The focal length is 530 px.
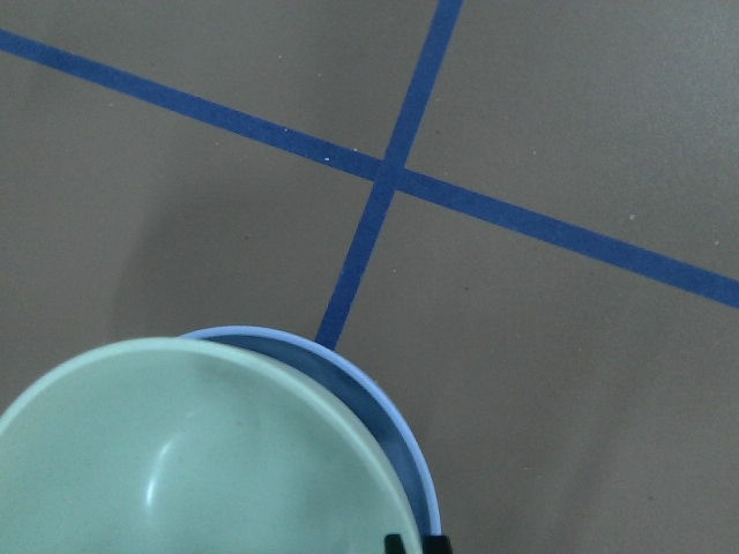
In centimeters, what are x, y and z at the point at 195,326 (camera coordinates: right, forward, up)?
(-8.0, 24.5, -2.3)

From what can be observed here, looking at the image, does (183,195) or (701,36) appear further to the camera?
(183,195)

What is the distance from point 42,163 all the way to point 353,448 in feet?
0.69

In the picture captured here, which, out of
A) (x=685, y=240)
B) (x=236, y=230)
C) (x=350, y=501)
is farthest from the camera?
(x=236, y=230)

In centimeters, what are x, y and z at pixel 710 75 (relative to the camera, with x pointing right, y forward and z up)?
(13.4, 20.8, 7.9)

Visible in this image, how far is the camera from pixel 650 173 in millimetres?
211

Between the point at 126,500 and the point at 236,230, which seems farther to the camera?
the point at 236,230

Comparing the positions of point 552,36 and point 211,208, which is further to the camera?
point 211,208

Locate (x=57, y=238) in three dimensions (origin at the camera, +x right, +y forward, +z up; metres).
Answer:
(-0.153, 0.260, 0.018)

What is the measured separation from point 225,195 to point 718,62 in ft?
0.69

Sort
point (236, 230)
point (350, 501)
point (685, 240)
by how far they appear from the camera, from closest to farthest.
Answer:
point (350, 501) → point (685, 240) → point (236, 230)

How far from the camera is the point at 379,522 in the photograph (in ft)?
0.59

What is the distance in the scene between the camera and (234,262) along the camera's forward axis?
0.795 feet

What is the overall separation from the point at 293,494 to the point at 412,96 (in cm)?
16.8

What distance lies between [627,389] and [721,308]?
47 millimetres

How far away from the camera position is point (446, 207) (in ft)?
0.74

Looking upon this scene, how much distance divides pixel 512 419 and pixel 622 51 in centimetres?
15.6

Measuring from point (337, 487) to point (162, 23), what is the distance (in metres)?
0.22

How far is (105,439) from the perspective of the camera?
19.1 cm

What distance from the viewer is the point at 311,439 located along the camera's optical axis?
0.627 ft

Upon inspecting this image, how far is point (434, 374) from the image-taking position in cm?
22.5

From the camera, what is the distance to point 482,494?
0.722 ft

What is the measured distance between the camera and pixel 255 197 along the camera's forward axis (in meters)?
0.24
